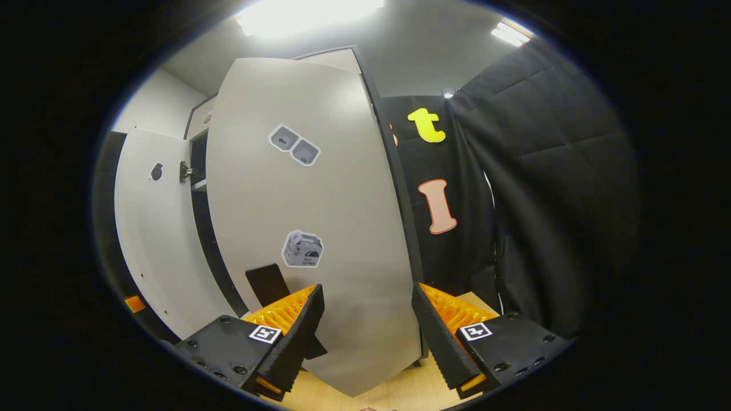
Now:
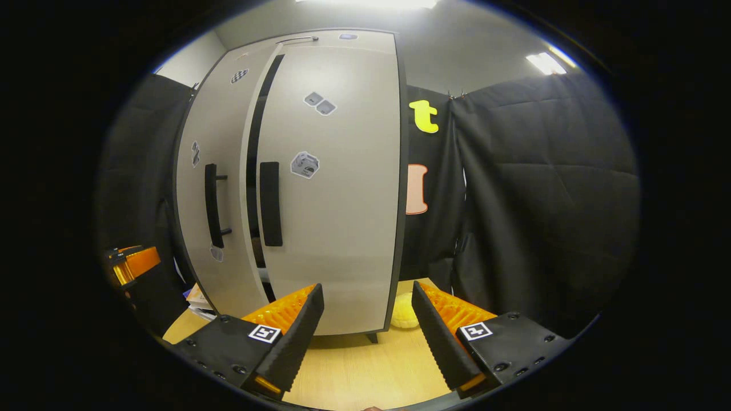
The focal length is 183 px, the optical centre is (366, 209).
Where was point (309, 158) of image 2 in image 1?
[309, 236]
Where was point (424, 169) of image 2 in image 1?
[442, 182]
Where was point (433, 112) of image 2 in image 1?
[434, 118]
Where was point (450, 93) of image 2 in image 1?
[444, 93]
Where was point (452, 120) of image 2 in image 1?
[456, 121]
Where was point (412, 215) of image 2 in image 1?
[442, 233]
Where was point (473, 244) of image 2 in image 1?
[512, 248]
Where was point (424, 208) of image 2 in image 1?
[453, 222]
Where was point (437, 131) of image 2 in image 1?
[444, 138]
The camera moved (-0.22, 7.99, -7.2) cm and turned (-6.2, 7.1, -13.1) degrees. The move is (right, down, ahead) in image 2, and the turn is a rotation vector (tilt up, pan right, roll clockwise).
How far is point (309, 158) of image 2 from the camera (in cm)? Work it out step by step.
Match in image 1: (309, 236)
Lens distortion: too large to triangulate
Estimated depth ~ 24.6 cm
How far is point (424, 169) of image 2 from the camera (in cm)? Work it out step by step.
Match in image 1: (442, 182)
Lens distortion: too large to triangulate
Estimated depth ~ 100.4 cm
